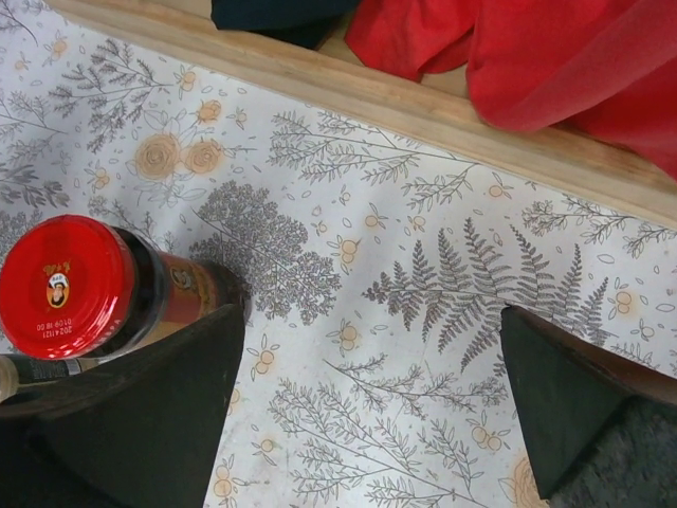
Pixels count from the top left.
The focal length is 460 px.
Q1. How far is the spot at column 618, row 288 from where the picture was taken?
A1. about 275 mm

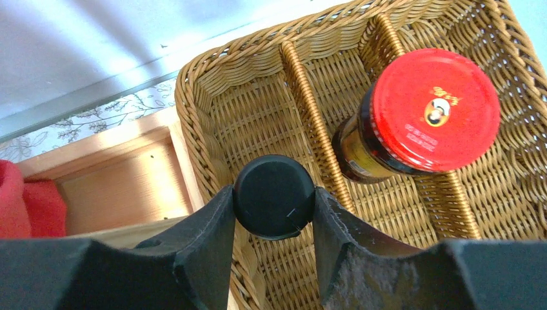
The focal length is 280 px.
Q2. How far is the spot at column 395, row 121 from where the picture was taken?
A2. about 143 mm

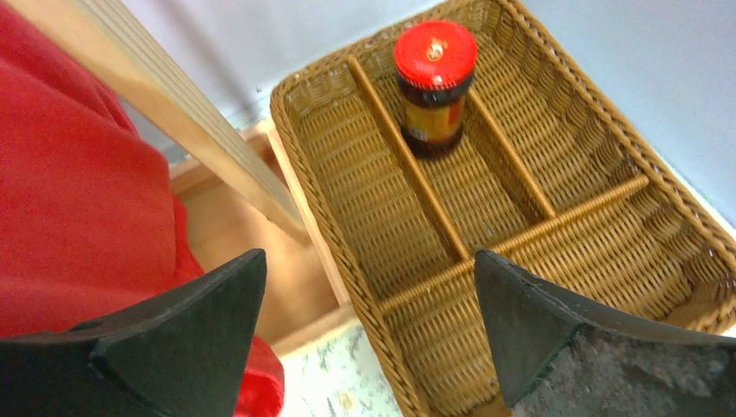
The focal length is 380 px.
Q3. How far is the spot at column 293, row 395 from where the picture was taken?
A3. about 356 mm

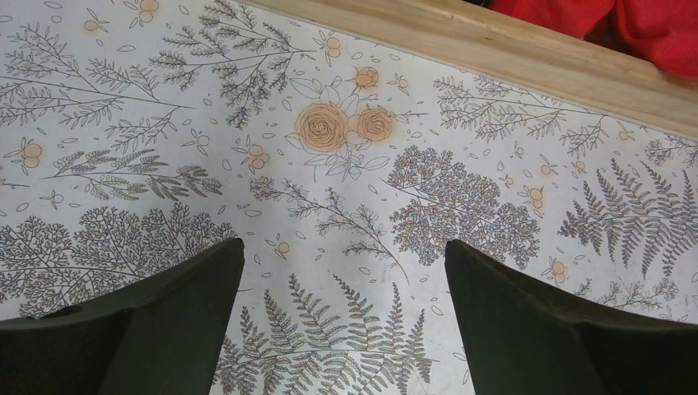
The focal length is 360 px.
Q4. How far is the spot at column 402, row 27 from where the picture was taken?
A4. about 262 mm

